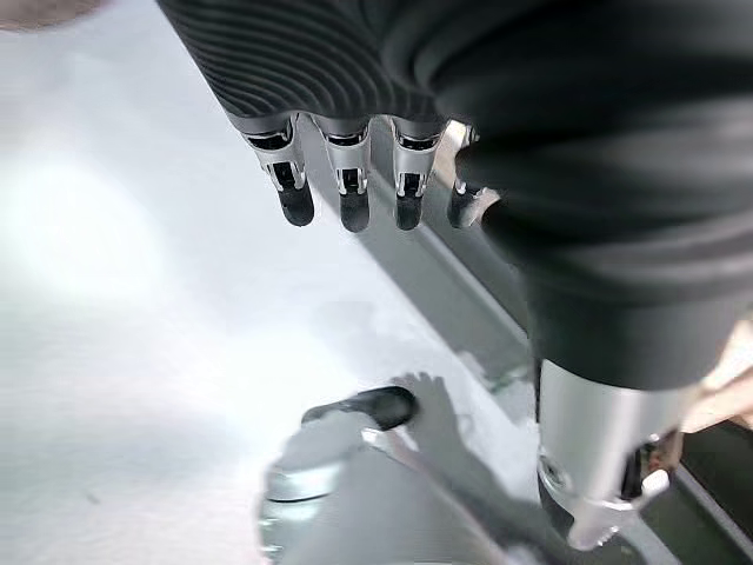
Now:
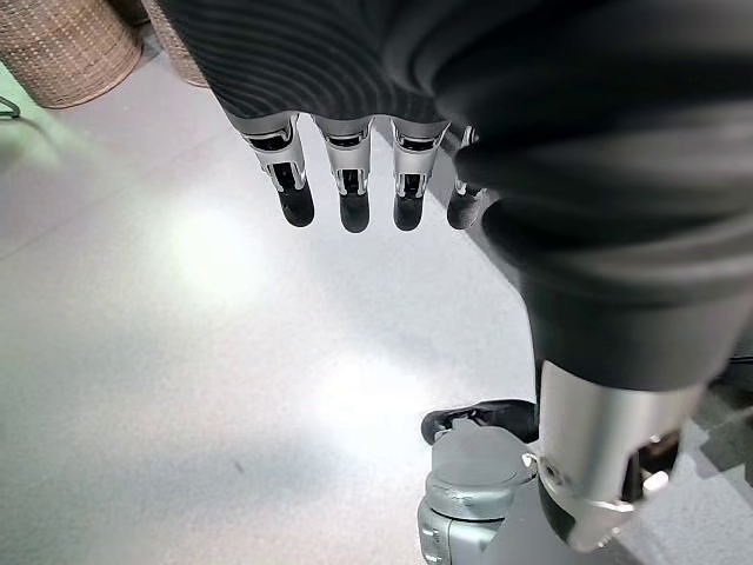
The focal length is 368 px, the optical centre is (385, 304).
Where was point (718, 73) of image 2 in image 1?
on the gripper
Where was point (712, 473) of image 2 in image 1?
hidden
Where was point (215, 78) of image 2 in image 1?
on the gripper
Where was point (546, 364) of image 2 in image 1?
on the gripper
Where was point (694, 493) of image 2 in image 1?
[529, 444]
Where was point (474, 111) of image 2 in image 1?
on the gripper
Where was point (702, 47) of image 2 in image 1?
on the gripper
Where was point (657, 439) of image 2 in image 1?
on the gripper
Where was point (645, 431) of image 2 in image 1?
on the gripper
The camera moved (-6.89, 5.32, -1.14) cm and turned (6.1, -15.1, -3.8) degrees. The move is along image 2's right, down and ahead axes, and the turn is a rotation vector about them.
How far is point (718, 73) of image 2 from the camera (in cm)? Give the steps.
Match in image 1: it moves with the camera, so can't triangulate
Estimated depth ≈ 4.1 cm
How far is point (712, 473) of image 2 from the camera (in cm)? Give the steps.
Match in image 1: hidden, so can't triangulate
Estimated depth ≈ 57.3 cm
